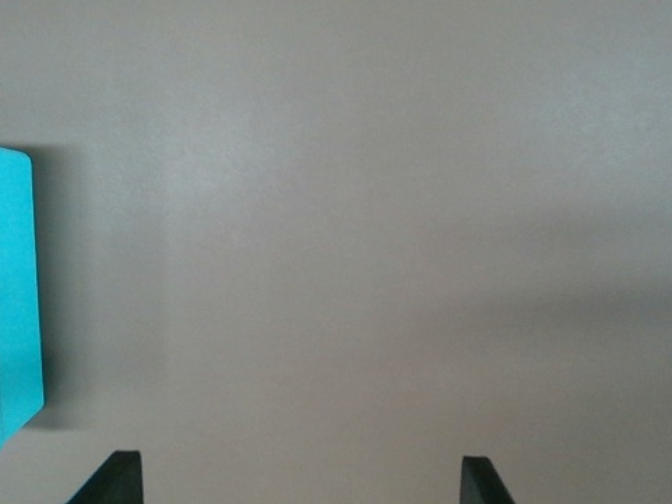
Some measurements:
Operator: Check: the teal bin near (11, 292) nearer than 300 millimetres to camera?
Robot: Nope.
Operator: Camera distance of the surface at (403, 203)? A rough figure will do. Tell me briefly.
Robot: Looking through the camera, the surface at (403, 203) is about 581 millimetres away.
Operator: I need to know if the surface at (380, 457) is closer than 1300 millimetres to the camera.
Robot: Yep.
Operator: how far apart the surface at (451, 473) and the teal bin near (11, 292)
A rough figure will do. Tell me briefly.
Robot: Straight-line distance, the surface at (451, 473) to the teal bin near (11, 292): 527 millimetres.
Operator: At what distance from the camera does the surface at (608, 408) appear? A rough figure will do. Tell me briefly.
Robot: The surface at (608, 408) has a depth from the camera of 590 millimetres.
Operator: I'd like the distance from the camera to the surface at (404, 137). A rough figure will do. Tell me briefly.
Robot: Looking through the camera, the surface at (404, 137) is about 573 millimetres away.
